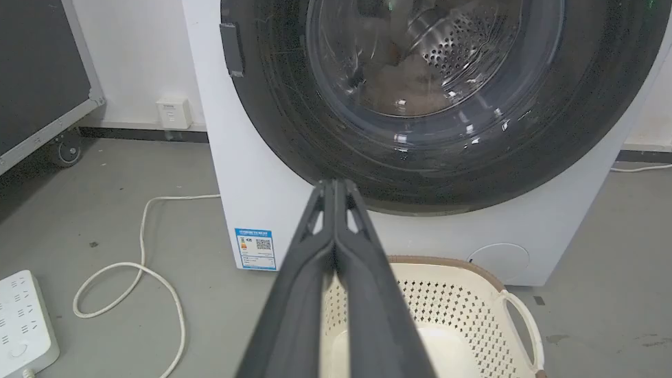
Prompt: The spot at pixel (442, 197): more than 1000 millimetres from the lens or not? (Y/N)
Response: N.

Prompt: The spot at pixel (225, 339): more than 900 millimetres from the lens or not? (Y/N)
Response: N.

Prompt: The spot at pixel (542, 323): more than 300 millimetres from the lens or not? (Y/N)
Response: Y.

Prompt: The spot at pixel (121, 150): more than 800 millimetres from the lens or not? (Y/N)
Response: Y.

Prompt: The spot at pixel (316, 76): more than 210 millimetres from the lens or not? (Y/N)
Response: Y.

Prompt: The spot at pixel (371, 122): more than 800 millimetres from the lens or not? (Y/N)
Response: N.

